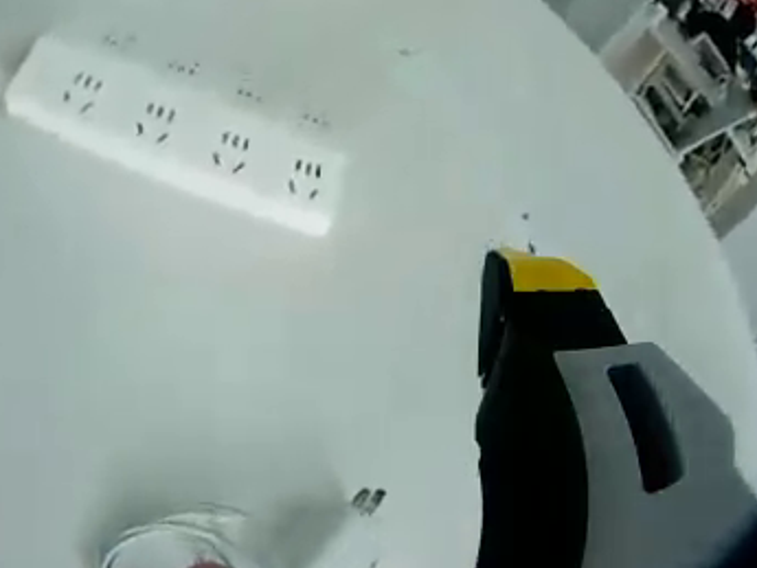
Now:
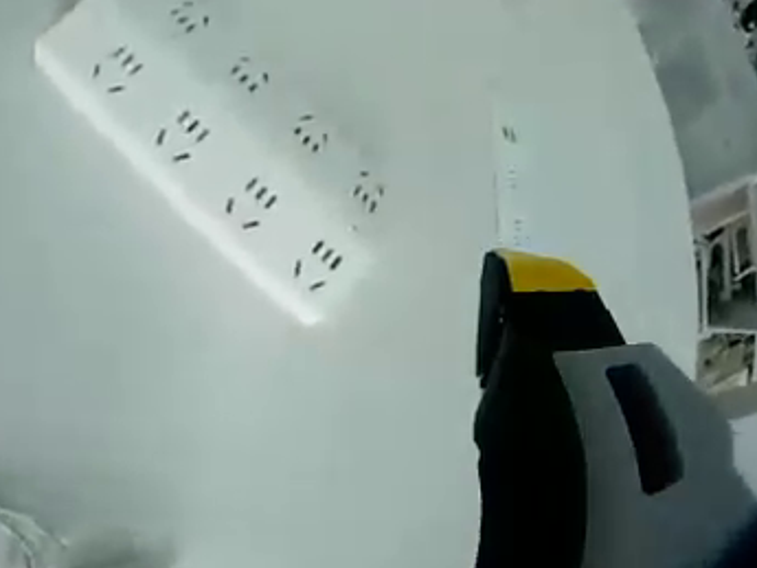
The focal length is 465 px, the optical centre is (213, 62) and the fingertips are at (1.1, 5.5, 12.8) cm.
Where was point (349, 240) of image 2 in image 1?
[320, 152]
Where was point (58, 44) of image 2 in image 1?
[25, 87]
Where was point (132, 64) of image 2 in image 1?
[93, 83]
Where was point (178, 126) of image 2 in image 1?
[150, 115]
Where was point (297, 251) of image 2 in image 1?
[284, 173]
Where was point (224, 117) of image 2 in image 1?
[181, 97]
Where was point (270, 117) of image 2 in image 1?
[216, 87]
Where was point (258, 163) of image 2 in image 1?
[222, 120]
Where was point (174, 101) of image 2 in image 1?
[138, 100]
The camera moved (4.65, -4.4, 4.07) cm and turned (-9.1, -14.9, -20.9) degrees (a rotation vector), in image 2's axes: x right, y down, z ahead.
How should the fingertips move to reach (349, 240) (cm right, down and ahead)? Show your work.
Same point in image 1: (320, 152)
Lens distortion: too large to triangulate
Depth by eye ~ 21.0 cm
Right of the camera ~ 6.7 cm
Down from the camera ~ 8.8 cm
Offset = (right, down, depth) - fingertips = (6.7, 8.8, 21.0) - (1.1, 5.5, 12.8) = (5.6, 3.3, 8.2) cm
Is that point where the fingertips would close? no
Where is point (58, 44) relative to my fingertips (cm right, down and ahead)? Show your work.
Same point in image 1: (25, 87)
Lens distortion: small
Without the rotation = (25, 87) rotated by (9.1, 14.9, 20.9) degrees = (167, -29)
Disparity in x = 167 - 58 = 109 px
Pixels from centre = 167 - 213 = -46 px
Depth = (focal length * move right - pixels from centre * move ahead) / disparity = (465 * 4.65 - (-46) * 4.07) / 109 = (2162.25 - (-187.22)) / 109 = 2349.47 / 109 = 21.6 cm
Right of the camera ~ -7.5 cm
Down from the camera ~ -0.9 cm
Offset = (right, down, depth) - fingertips = (-7.5, -0.9, 21.6) - (1.1, 5.5, 12.8) = (-8.6, -6.4, 8.8) cm
Is that point where the fingertips would close? no
